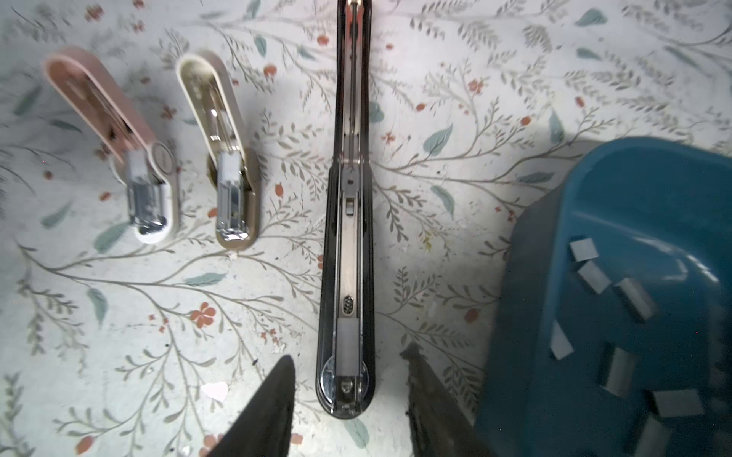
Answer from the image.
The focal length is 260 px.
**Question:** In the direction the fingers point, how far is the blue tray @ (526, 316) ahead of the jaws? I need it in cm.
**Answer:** ~2.7 centimetres

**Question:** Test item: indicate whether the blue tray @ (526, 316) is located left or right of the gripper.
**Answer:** right

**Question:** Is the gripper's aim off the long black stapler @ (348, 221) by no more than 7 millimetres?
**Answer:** no

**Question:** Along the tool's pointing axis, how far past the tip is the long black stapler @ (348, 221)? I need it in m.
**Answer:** ~0.078 metres

